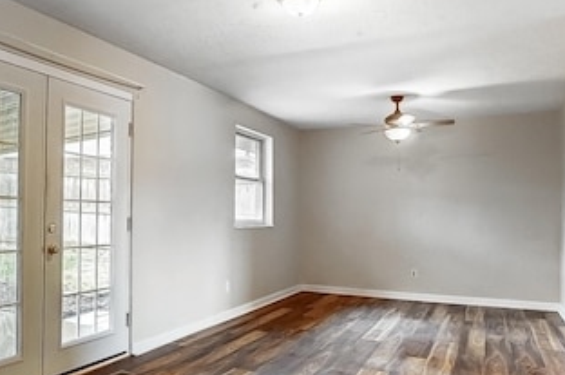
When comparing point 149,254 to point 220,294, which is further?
point 220,294

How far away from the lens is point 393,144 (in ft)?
25.7

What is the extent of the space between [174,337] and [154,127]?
189 centimetres

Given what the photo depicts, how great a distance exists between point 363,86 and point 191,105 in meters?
1.73

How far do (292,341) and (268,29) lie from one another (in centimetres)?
273

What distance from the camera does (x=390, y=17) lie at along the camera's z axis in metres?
3.69

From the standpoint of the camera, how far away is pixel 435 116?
23.9 feet

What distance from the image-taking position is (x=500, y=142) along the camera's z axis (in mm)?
7431

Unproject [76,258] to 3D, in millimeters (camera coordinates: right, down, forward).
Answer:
(-1453, 501, 3488)

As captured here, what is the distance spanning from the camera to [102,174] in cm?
377

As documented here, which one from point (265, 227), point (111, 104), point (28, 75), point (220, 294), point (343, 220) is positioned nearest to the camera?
point (28, 75)

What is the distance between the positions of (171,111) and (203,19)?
1.31 m

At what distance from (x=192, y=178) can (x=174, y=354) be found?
1.65m

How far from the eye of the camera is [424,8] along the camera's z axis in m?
3.56

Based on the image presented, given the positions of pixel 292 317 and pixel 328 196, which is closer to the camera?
pixel 292 317

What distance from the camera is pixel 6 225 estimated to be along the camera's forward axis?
9.50 feet

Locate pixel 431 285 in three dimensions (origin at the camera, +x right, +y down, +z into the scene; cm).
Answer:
(190, 132, 761)

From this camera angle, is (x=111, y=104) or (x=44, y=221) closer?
(x=44, y=221)

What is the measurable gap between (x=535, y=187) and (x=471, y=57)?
3187 mm

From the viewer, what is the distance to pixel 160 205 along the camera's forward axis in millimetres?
4425

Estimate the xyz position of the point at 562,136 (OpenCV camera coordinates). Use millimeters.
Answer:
(3147, -574, 7059)

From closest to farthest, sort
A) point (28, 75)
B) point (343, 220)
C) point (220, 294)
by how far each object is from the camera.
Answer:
point (28, 75) < point (220, 294) < point (343, 220)

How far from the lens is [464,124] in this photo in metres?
7.57
